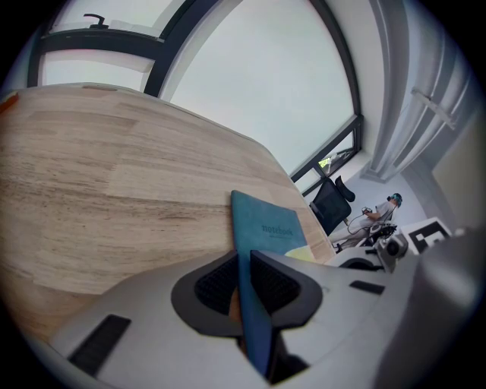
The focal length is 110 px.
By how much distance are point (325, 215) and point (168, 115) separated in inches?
57.52

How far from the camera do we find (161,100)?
22.7cm

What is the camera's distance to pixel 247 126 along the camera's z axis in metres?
0.786

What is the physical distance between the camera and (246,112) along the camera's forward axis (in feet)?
2.276

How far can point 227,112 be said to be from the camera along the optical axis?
0.658 metres

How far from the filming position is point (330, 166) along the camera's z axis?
1.814 meters

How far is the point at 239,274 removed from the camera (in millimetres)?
104

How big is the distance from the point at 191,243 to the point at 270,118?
3.170 feet

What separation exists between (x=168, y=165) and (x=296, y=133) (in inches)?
45.89

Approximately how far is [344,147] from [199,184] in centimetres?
239.8

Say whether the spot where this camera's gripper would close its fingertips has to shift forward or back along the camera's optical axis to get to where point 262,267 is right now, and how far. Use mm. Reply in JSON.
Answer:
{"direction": "back", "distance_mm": 21}

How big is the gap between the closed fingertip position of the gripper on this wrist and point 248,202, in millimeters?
67

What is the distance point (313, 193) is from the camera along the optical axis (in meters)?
2.048

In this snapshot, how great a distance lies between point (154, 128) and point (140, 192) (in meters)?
0.135

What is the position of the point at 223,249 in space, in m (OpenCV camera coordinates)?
(-0.020, 0.055, 0.108)

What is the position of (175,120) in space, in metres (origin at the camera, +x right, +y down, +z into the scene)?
(-0.148, -0.162, 0.201)

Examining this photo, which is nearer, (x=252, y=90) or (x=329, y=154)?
(x=252, y=90)

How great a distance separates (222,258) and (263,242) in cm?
6.2

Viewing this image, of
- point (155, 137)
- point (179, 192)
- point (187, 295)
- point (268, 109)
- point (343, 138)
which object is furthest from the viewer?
point (343, 138)

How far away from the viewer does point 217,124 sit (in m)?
0.349

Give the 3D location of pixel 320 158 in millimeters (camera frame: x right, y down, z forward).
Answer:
(1011, -476, 1292)

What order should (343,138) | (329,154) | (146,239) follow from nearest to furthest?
1. (146,239)
2. (343,138)
3. (329,154)

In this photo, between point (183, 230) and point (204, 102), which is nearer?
point (183, 230)

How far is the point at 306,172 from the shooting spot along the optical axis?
1.460m

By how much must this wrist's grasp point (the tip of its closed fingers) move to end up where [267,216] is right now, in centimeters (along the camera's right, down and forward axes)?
(2.7, -2.2, 5.7)

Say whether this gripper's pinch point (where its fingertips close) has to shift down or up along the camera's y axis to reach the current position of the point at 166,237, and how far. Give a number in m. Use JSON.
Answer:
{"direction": "up", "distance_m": 0.018}
